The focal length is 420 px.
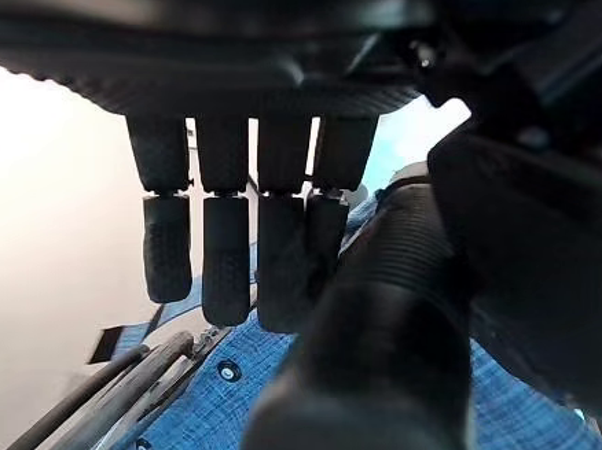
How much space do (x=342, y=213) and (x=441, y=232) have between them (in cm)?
3.5

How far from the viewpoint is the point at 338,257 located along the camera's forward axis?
11.6 centimetres

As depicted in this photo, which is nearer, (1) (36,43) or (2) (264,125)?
(1) (36,43)

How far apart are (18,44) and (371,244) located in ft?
0.231

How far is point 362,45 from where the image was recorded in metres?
0.065

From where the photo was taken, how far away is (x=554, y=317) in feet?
0.224

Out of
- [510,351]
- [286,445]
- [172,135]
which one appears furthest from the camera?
[172,135]

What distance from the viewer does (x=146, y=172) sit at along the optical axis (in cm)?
11.2

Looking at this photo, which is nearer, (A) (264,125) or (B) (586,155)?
(B) (586,155)

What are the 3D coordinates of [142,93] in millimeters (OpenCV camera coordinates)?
(-28, -23, 74)

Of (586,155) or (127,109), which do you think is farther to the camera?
(127,109)

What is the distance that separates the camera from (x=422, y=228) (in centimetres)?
8.9

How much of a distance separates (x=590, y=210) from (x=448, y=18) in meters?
0.032

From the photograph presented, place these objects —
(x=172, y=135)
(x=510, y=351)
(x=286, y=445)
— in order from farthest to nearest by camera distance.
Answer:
(x=172, y=135) > (x=510, y=351) > (x=286, y=445)

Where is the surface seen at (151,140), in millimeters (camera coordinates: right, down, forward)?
(-38, -21, 106)

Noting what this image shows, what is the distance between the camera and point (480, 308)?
8.0 centimetres

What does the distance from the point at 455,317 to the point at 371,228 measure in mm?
33

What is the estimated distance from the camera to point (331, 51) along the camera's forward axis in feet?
0.214

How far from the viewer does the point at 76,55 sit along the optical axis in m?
0.063

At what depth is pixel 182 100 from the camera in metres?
0.078

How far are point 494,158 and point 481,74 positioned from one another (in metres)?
0.012

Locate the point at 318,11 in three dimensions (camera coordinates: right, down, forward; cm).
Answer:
(0.2, -2.9, 6.0)

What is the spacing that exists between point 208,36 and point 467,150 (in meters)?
0.043
